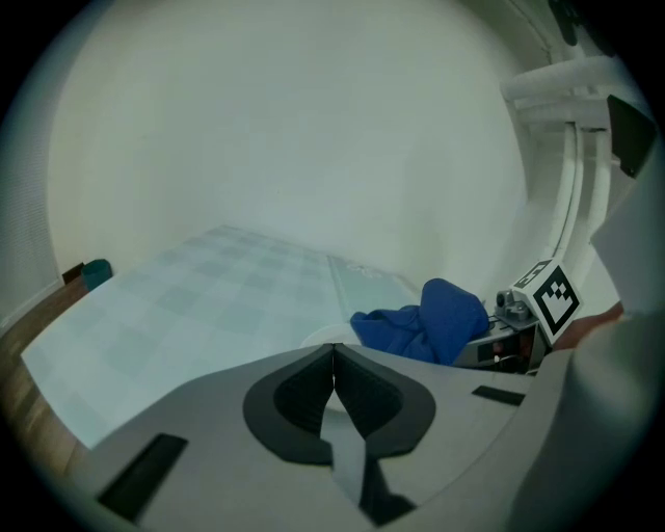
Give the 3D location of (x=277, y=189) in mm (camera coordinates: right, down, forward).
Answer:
(-192, -272, 504)

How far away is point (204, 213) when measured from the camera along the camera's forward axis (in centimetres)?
49.2

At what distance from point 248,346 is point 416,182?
70.4 centimetres

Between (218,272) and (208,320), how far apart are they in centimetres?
12.7

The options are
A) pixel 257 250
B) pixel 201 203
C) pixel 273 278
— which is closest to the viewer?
pixel 273 278

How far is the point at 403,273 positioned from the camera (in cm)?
68.0

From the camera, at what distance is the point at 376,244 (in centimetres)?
61.8

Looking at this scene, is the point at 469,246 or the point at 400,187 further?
the point at 469,246

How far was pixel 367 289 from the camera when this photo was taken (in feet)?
1.445

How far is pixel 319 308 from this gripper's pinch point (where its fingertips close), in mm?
187

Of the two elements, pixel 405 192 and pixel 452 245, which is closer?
pixel 405 192

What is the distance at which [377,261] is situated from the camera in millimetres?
646

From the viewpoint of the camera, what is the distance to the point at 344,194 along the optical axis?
532 mm

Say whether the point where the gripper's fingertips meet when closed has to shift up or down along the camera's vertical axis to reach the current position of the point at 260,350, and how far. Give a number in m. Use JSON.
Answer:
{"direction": "down", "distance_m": 0.052}

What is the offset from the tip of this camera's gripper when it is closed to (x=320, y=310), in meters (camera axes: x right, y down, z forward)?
(-0.030, 0.028, 0.176)

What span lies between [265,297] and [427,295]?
0.257 metres

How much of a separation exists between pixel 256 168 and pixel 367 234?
1.565 ft

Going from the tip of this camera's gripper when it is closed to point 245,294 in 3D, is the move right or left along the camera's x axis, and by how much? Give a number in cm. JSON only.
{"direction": "left", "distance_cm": 15.9}

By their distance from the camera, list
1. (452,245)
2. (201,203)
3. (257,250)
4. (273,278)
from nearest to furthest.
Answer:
(273,278)
(257,250)
(201,203)
(452,245)

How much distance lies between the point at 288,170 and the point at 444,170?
61.8 centimetres

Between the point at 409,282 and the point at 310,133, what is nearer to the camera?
the point at 310,133

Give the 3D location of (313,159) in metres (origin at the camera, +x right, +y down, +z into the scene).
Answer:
(-0.066, -0.369, 0.475)

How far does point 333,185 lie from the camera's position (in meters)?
0.517

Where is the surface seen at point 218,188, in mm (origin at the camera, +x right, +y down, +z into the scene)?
(-421, -289, 470)

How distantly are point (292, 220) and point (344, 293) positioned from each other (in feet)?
1.125

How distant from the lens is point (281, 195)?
1.684 feet

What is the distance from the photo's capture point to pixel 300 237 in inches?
22.77
